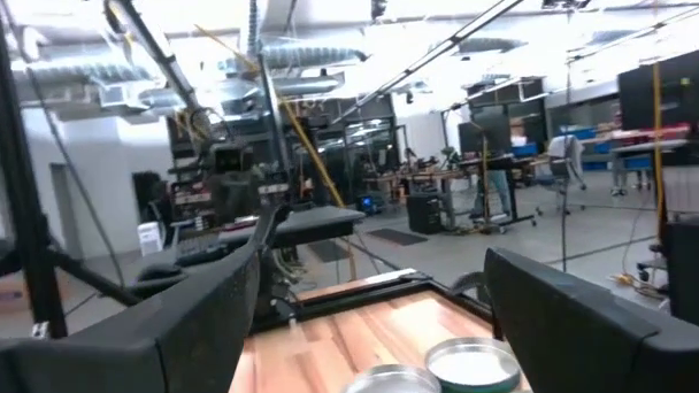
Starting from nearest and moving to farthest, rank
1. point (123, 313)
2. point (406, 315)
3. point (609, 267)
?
point (123, 313)
point (406, 315)
point (609, 267)

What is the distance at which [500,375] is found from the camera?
10.01 inches

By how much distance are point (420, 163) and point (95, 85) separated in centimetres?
452.2

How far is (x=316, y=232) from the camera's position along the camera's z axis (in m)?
1.179

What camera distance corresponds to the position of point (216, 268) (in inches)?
3.45

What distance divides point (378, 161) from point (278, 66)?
1953mm

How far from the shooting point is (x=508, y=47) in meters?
5.068

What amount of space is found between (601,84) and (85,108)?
273.01 inches

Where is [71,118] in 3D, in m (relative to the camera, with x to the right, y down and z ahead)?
(-3.812, -1.066, 4.976)

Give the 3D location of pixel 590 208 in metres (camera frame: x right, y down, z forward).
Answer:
(3.247, 0.163, 5.036)

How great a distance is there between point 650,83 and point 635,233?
6.434 ft

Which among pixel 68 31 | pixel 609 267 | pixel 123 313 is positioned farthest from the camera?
pixel 68 31

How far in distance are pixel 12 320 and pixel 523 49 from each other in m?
6.809

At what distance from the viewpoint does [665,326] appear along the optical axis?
0.061 m

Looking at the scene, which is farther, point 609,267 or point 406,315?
point 609,267

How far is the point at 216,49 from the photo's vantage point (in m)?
4.884

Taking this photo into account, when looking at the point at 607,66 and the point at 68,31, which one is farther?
the point at 607,66

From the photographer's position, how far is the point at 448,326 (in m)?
0.647

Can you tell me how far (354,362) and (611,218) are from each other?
194.14 inches

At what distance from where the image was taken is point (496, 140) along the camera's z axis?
14.517ft

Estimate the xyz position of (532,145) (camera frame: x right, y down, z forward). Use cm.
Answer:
(252.8, -70.6, 515.4)

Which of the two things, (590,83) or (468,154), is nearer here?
(468,154)

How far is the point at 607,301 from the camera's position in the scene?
7.1cm
